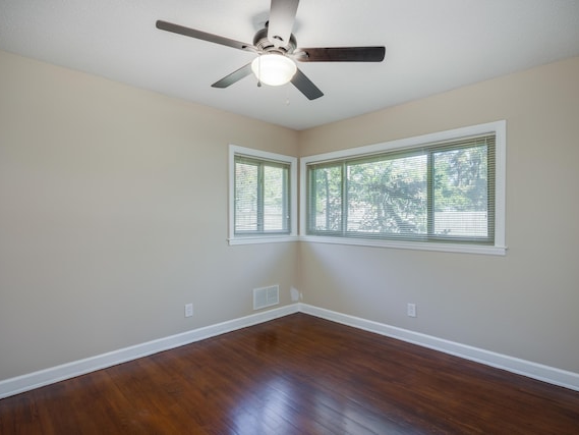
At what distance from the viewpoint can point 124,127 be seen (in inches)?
115

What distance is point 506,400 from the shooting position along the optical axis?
220 centimetres

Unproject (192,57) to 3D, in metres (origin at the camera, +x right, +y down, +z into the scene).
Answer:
(-0.74, -1.22, 2.43)

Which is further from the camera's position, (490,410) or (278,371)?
(278,371)

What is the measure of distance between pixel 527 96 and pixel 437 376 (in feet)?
7.96

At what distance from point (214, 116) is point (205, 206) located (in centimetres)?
101

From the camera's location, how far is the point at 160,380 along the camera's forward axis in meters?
2.57

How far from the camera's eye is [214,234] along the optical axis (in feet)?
11.7

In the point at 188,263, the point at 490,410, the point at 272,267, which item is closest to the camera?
the point at 490,410

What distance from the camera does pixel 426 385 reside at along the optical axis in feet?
7.98

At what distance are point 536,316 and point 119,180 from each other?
148 inches

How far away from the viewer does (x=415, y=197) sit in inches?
131

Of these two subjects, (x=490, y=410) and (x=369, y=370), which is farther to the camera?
(x=369, y=370)

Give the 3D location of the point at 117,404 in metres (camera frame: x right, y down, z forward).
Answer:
(-1.20, 1.31, 2.24)

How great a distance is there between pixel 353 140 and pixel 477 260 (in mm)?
1911

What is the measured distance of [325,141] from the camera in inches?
164

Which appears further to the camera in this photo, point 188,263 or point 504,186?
point 188,263

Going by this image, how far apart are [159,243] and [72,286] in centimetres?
77

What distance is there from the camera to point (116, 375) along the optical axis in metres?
2.66

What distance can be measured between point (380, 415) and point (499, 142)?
240 cm

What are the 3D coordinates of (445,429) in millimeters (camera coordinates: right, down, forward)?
(965, 1310, 1924)

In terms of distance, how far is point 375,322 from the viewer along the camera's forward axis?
3579 mm

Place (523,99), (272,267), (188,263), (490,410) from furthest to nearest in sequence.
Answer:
(272,267)
(188,263)
(523,99)
(490,410)
